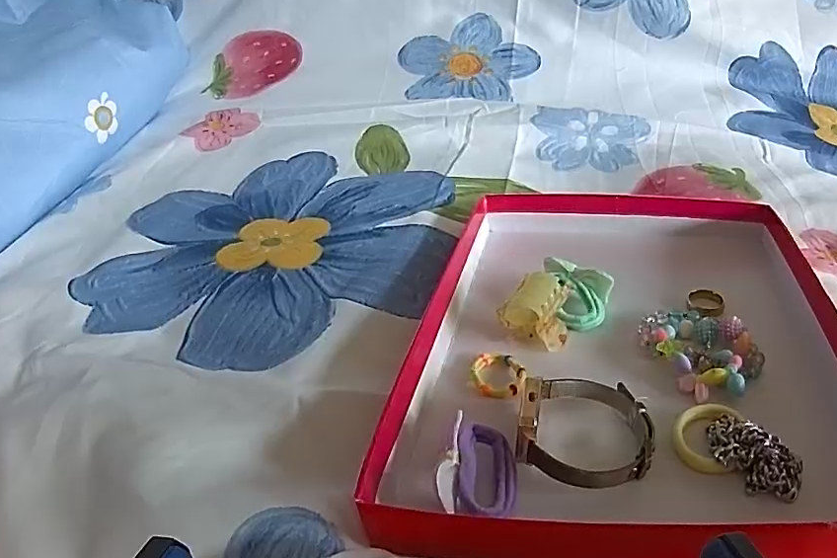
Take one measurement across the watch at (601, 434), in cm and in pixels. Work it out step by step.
Real span: about 5.9 cm
Edges: (517, 426), (654, 440)
Span in pixels = sqrt((654 - 517)^2 + (440 - 426)^2) = 138 px
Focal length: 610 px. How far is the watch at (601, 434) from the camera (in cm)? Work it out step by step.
Depth = focal length * real span / span in pixels = 610 * 5.9 / 138 = 26.1 cm
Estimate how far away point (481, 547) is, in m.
0.202
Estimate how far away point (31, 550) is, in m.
0.214
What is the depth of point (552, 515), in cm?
22.6
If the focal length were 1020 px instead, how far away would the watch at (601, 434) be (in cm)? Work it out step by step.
Depth = focal length * real span / span in pixels = 1020 * 5.9 / 138 = 43.6 cm
